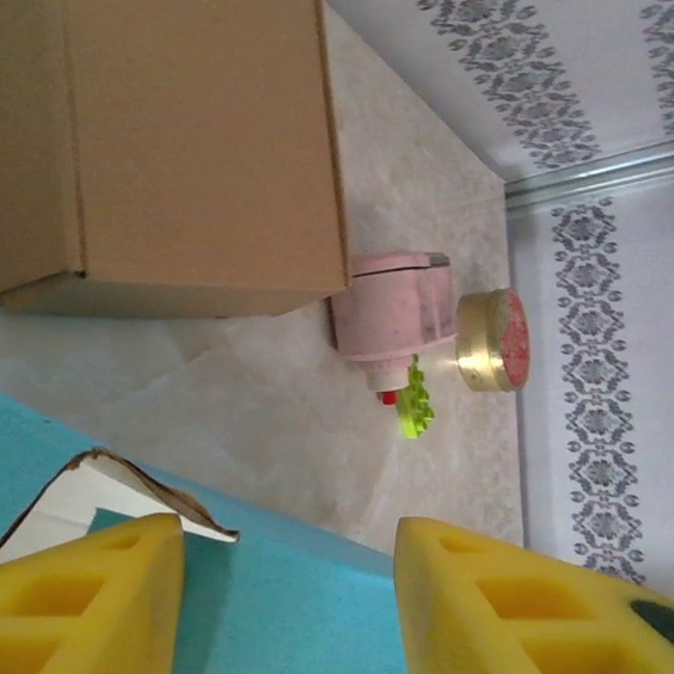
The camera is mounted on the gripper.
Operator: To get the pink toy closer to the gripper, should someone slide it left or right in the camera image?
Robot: Left
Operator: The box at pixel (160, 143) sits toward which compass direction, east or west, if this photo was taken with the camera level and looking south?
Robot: East
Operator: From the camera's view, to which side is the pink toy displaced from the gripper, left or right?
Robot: Right
